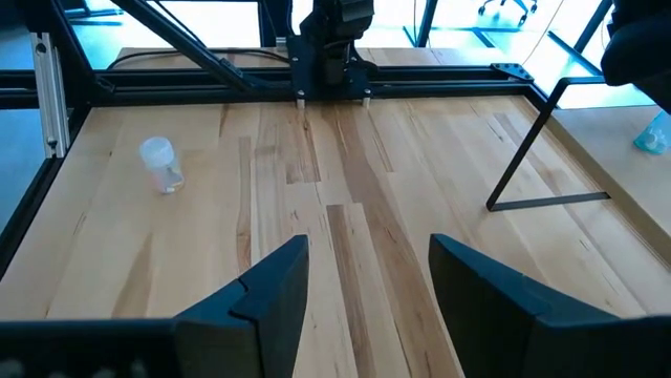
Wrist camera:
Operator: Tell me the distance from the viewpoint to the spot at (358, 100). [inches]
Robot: 22
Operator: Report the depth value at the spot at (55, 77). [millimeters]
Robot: 421
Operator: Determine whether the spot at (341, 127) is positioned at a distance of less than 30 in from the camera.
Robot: Yes
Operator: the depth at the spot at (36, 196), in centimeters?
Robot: 38
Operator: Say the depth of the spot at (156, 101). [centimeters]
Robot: 51
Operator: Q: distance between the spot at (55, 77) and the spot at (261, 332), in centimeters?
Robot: 53
